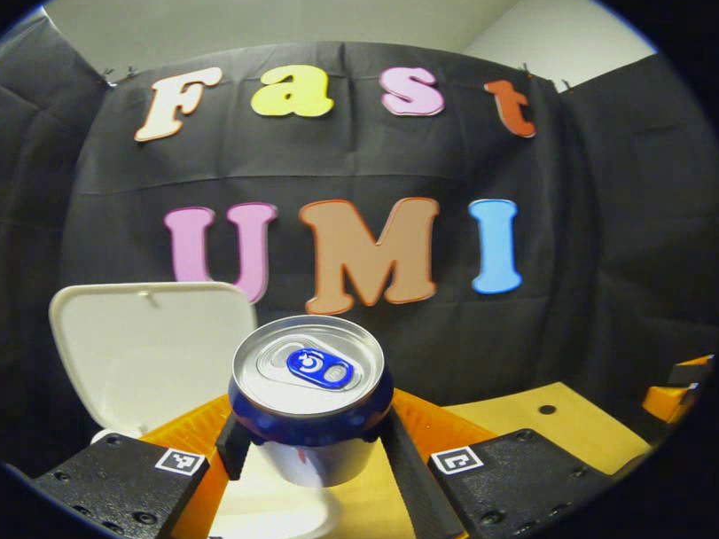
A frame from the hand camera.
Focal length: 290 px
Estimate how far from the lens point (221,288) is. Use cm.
Depth: 20.7 centimeters.

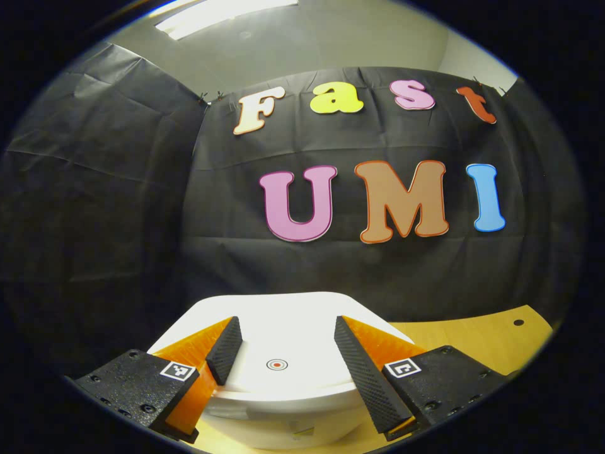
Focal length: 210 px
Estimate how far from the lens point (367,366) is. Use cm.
Depth: 7.2 centimeters.

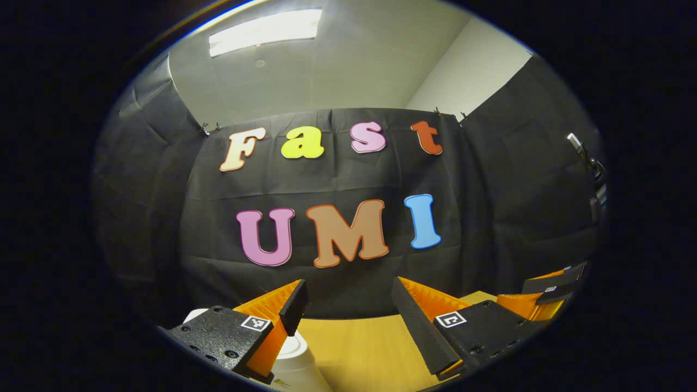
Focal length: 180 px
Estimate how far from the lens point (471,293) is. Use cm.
Depth: 54.5 centimeters.

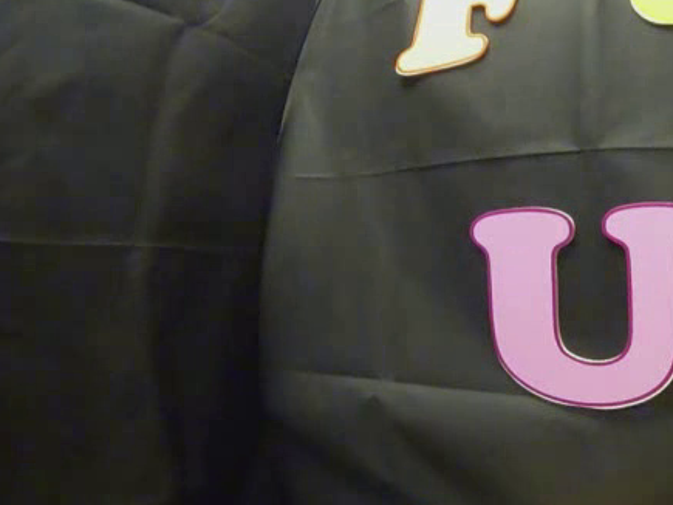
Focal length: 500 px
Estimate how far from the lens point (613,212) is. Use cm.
Depth: 49.2 centimeters.

